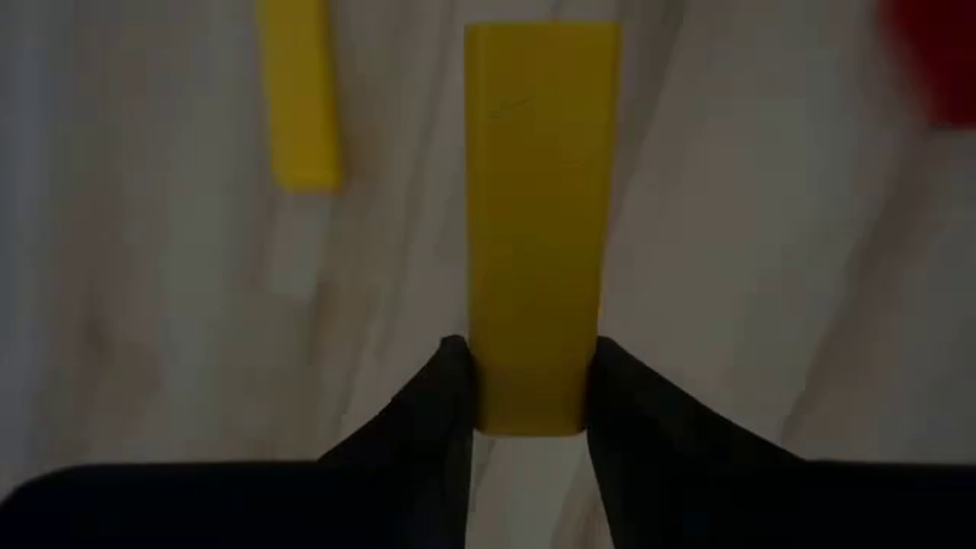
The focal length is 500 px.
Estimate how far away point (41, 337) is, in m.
0.215
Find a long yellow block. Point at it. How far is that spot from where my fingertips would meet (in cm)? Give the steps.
Where the fingertips would meet: pixel (537, 365), depth ≈ 11.0 cm
Long yellow block: pixel (540, 66), depth ≈ 7.4 cm
Forward = object depth - fingertip depth = 7.4 - 11.0 = -3.6 cm
Right of the fingertips ≈ -0.3 cm
Down from the fingertips ≈ -5.1 cm
Total distance = √(forward² + right² + down²) = √((-3.6)² + (-0.3)² + (-5.1)²) = 6.2 cm
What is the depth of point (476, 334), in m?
0.090
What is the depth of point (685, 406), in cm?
7.3
